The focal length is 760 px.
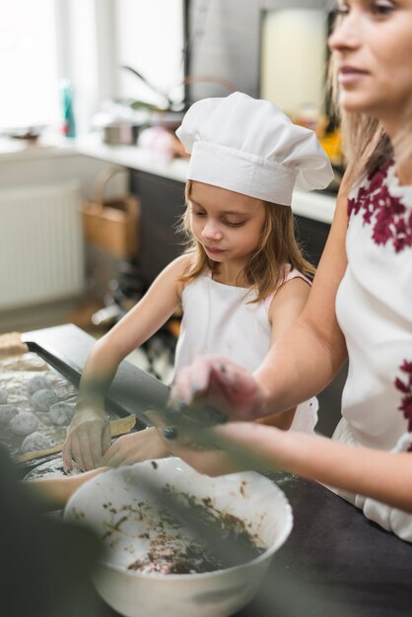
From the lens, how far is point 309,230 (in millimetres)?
2535

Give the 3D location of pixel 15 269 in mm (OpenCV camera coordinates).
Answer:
(-1003, -205, 4020)

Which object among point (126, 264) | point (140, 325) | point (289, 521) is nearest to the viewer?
point (289, 521)

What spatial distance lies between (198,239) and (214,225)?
6cm

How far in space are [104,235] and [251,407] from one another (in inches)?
120

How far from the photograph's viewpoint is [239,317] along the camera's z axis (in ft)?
4.72

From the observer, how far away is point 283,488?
3.52 feet

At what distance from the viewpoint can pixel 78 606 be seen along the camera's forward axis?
55 centimetres

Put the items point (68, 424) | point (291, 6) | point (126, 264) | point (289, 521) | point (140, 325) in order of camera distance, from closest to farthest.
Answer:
point (289, 521) → point (68, 424) → point (140, 325) → point (291, 6) → point (126, 264)

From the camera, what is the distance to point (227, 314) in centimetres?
145

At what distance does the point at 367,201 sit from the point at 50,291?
3316mm

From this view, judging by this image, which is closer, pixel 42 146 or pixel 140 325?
pixel 140 325

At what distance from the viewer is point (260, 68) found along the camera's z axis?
341 cm

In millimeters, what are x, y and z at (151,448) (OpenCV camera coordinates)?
(-64, 165, 896)

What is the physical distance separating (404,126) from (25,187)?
339 centimetres

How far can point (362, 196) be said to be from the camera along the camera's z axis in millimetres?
1083

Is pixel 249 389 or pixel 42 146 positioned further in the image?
pixel 42 146

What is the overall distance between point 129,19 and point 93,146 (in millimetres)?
821

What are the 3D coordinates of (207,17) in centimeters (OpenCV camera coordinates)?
(1, -139, 366)

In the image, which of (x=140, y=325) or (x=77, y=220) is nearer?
(x=140, y=325)

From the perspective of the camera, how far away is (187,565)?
32.2 inches

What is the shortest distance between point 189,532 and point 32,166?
11.7 ft

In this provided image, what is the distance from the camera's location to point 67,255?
4.17 metres
